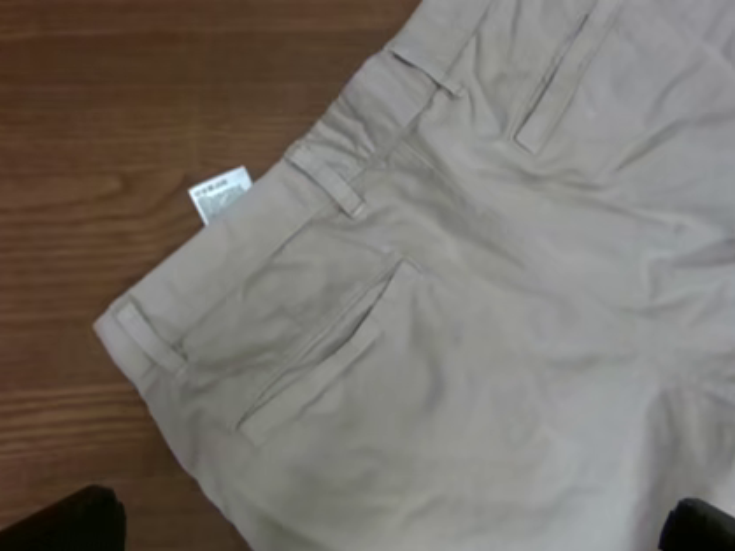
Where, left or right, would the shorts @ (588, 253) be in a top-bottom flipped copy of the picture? Right.
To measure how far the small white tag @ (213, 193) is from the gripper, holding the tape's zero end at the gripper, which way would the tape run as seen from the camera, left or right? Left.
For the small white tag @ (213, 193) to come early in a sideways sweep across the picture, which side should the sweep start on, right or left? Left.
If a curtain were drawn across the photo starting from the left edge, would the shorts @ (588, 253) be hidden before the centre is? No.
